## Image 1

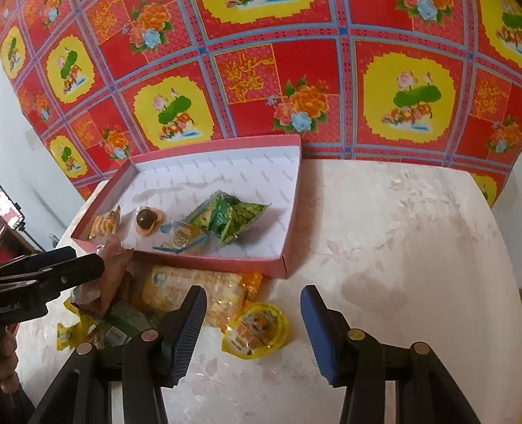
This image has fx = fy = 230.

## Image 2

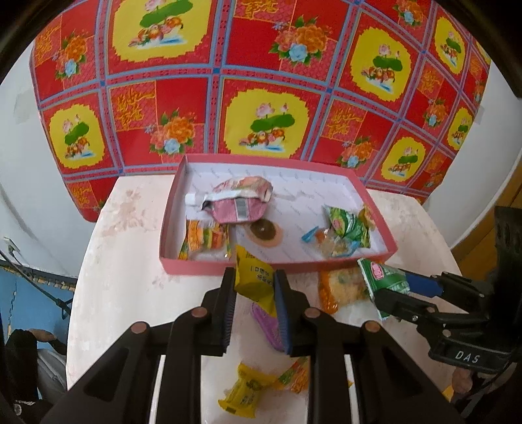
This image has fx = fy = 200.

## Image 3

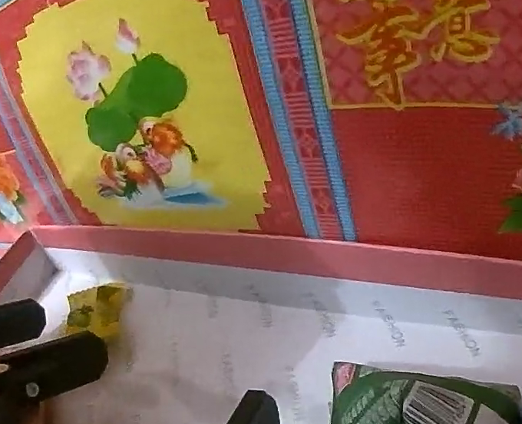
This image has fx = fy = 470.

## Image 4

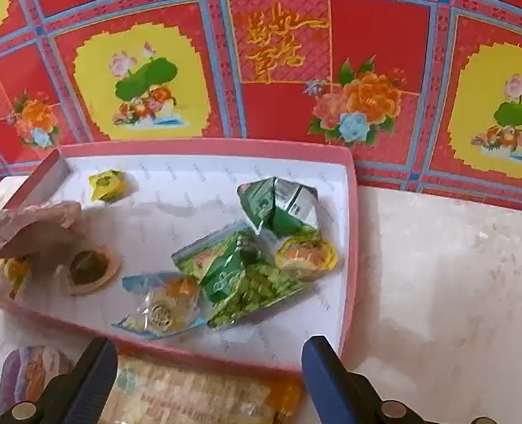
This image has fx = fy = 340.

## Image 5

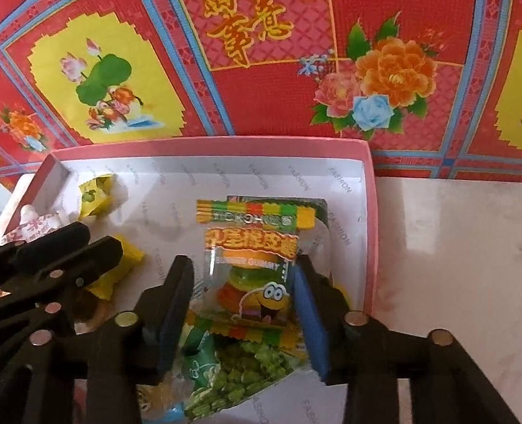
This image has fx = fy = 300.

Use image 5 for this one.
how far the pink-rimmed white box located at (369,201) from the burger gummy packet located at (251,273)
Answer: 7.2cm.
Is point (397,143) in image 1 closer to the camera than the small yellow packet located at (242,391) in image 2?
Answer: No.
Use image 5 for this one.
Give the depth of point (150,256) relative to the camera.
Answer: 18.2cm.
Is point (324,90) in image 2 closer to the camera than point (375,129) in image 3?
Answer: No.
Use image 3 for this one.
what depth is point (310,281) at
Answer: 17.3cm.
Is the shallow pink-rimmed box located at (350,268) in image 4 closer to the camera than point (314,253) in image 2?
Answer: Yes.
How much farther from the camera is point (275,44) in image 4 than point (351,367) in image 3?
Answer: 8.8cm.
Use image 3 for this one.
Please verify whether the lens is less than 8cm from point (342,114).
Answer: No.
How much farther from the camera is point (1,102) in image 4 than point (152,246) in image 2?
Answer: 6.3cm.
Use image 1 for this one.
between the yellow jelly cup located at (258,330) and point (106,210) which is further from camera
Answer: Point (106,210).
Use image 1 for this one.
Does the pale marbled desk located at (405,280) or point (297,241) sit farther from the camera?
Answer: Point (297,241).
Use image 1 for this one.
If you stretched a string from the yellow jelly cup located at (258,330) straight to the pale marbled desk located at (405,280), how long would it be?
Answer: 12.0cm.
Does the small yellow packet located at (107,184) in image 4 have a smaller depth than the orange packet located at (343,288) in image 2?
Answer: No.
